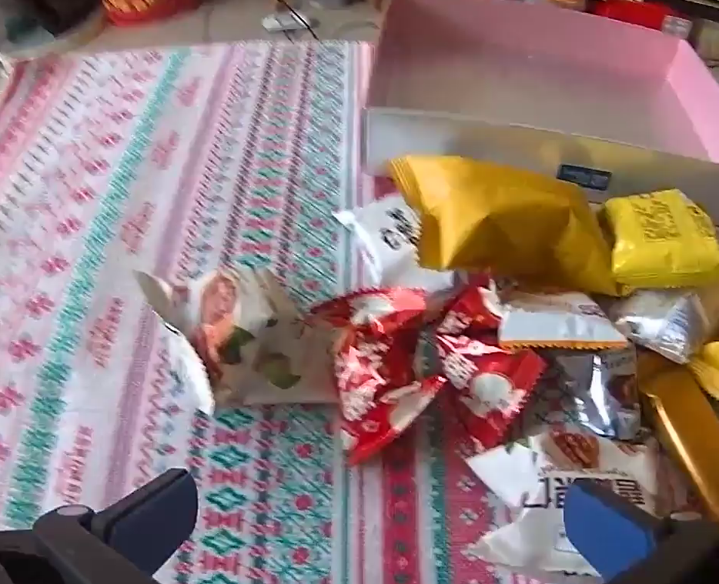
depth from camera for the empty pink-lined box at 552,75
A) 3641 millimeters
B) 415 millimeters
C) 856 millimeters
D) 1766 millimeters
B
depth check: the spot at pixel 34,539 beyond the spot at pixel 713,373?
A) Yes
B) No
B
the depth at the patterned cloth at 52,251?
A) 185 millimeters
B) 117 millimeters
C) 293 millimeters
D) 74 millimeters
C
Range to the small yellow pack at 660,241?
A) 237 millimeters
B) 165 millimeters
A
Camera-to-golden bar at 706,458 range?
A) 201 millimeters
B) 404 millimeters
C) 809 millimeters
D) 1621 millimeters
A
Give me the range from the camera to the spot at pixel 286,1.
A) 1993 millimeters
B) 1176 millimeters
B
